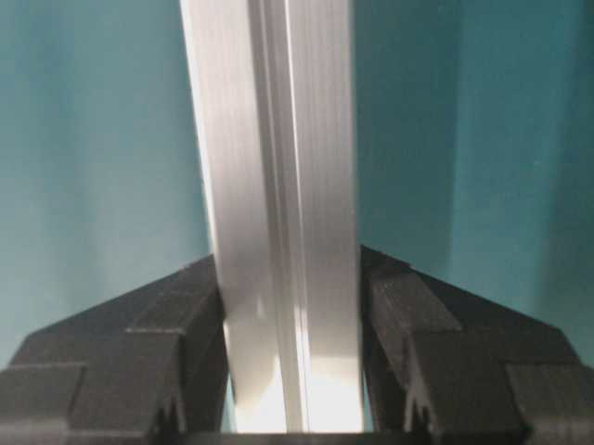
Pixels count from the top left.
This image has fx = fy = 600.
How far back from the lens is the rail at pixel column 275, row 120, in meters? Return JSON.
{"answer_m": 0.112}
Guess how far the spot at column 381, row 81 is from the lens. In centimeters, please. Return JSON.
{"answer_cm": 23.0}
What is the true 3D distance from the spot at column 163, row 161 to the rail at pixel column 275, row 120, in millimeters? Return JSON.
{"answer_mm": 139}
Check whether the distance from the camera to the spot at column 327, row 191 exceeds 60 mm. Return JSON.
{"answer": true}
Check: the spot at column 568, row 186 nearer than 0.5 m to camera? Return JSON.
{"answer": true}
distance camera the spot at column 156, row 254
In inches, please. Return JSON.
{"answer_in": 10.2}
